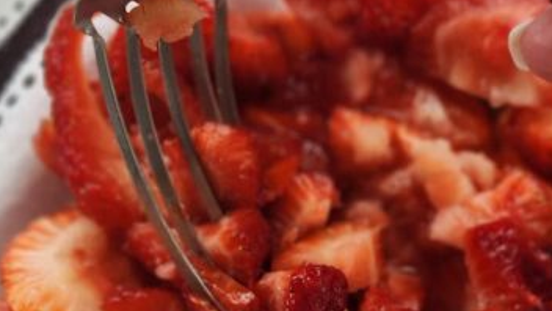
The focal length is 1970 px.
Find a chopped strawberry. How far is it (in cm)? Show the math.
Pixel: (85, 132)
Edge pixels: (60, 14), (113, 226)
Size in pixels = sqrt((113 - 60)**2 + (226 - 14)**2) = 219 px
Real size ~ 4.0 cm
Depth = focal length * real size / size in pixels = 1970 * 4.0 / 219 = 36.0 cm
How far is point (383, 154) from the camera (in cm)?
36.7
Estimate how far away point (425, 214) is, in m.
0.369
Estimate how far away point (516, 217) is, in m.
0.361
